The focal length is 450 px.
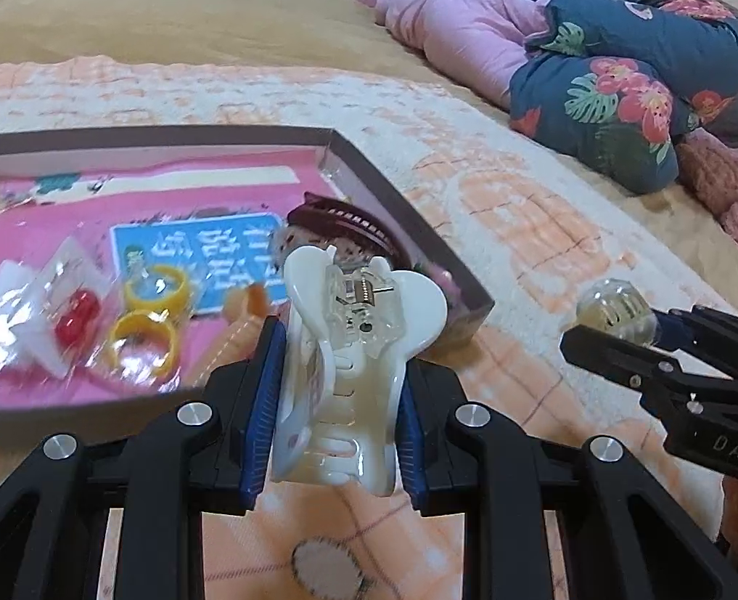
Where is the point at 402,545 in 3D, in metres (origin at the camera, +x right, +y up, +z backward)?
(0.017, -0.111, -0.178)

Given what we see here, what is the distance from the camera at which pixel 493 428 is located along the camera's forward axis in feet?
0.261

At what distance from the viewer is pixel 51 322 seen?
0.173 m

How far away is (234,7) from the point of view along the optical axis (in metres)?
0.882

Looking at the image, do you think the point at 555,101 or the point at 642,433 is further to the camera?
the point at 555,101

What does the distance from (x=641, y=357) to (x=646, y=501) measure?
0.115 m

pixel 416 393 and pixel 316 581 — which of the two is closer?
pixel 416 393

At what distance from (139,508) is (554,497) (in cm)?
6.9

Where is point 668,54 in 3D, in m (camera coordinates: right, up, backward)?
(0.582, 0.421, -0.607)

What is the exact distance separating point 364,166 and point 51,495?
341 mm

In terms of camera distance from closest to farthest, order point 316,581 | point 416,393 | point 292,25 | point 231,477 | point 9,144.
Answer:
point 231,477
point 416,393
point 316,581
point 9,144
point 292,25

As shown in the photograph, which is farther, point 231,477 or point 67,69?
point 67,69

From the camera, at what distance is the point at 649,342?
185 millimetres

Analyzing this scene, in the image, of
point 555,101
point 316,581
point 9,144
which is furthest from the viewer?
point 555,101

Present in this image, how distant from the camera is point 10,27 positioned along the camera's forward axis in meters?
0.457

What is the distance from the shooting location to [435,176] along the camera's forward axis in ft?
1.459

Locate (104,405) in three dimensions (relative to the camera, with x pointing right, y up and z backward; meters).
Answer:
(-0.098, -0.044, -0.145)

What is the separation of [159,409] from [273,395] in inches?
3.80

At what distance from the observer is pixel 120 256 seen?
23.9 centimetres

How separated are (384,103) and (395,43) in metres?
0.603

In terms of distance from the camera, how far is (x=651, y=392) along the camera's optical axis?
0.148m

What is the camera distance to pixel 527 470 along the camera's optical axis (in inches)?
2.73

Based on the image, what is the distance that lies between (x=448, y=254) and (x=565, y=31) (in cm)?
66.8
